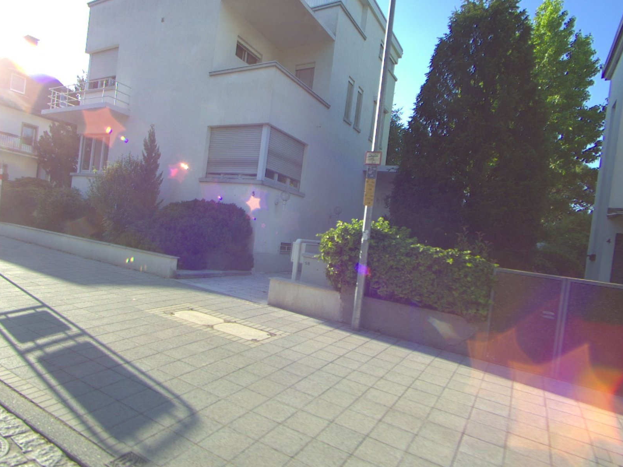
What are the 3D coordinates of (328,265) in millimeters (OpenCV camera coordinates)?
(278, 515, 6481)

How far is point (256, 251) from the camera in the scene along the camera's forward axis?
11179mm

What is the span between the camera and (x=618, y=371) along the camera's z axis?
4.67m

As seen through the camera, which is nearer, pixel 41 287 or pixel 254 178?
pixel 41 287

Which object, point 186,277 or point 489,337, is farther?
point 186,277

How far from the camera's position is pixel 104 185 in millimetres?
11853

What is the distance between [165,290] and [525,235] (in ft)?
26.8

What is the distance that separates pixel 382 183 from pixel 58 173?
717 inches

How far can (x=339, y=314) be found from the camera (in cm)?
640

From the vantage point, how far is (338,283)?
639cm

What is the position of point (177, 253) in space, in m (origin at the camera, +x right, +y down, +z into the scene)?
(-3.36, 0.47, 9.40)

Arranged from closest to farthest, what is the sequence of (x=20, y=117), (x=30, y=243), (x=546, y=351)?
(x=546, y=351), (x=30, y=243), (x=20, y=117)

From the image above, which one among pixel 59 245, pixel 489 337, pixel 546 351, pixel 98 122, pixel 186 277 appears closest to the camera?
pixel 546 351

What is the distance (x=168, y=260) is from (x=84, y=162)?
10.6m

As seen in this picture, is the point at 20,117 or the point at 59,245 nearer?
the point at 59,245

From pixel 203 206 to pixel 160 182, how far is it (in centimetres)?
214

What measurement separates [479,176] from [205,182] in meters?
7.83

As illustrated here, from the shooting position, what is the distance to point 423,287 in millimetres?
5642

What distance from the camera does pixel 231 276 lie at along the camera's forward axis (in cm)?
1012

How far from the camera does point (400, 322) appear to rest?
5.91 meters

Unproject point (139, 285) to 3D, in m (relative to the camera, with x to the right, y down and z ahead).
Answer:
(-3.36, 0.98, 7.32)

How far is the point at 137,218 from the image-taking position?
11.5m

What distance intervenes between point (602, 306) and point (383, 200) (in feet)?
48.6
